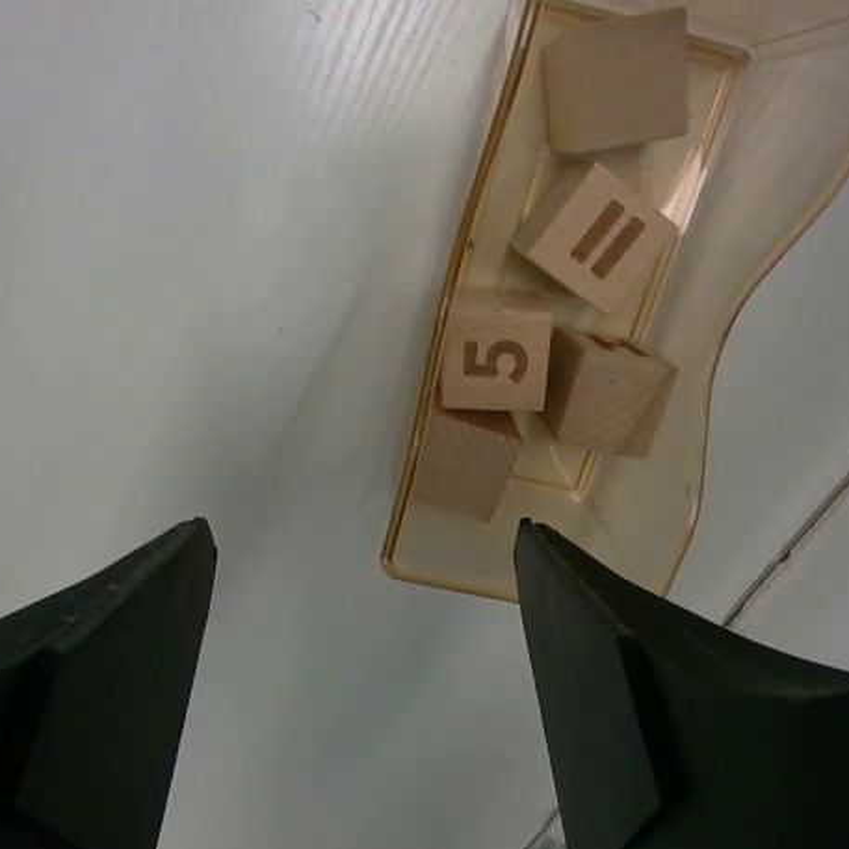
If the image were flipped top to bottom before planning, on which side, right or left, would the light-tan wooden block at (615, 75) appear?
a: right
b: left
a
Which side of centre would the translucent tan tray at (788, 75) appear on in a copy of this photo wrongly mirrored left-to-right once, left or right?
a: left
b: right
a
